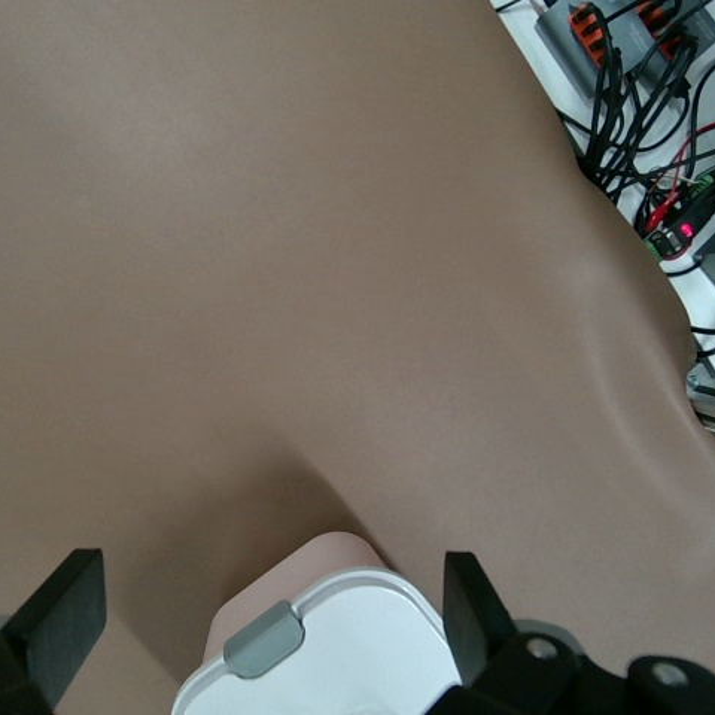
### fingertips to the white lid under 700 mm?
Yes.

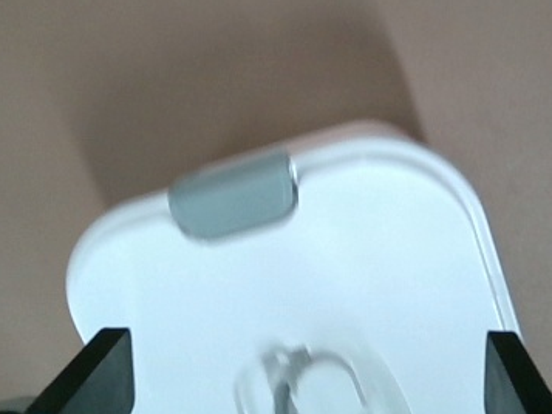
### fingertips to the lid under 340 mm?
Yes.

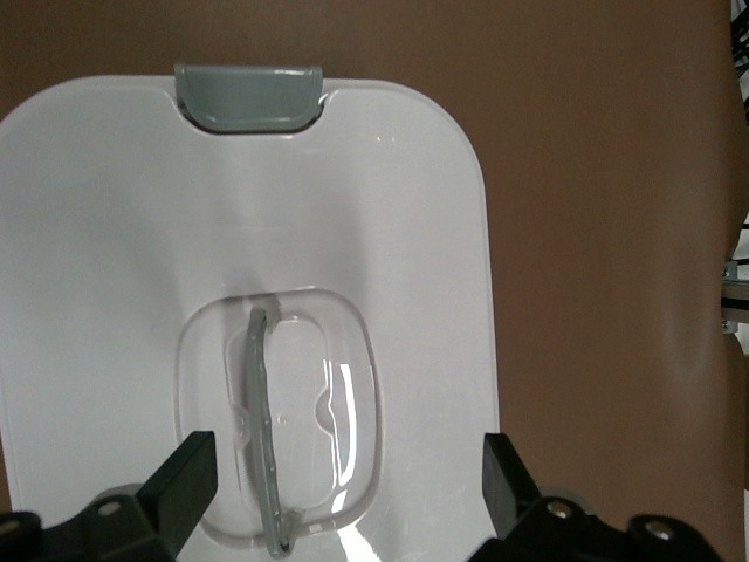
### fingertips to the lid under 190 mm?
Yes.

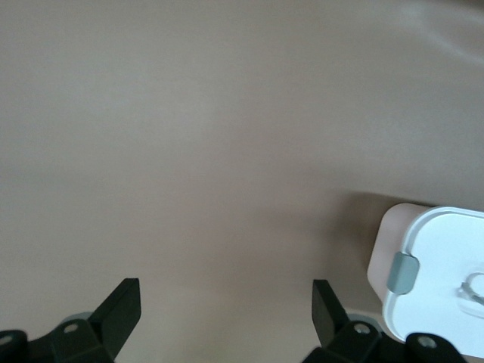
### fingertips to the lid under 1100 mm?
Yes.

